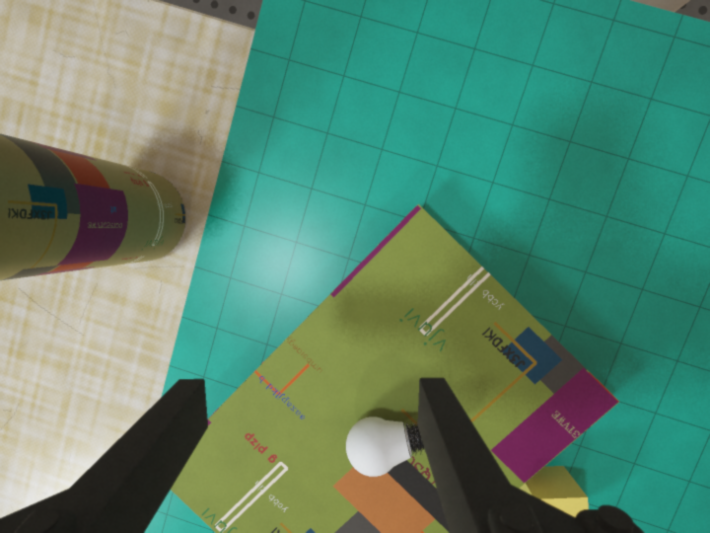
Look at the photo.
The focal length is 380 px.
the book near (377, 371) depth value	8.3 in
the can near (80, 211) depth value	5.7 in
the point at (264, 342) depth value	9.1 in
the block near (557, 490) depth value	8.1 in
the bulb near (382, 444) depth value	7.4 in
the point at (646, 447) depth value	8.6 in
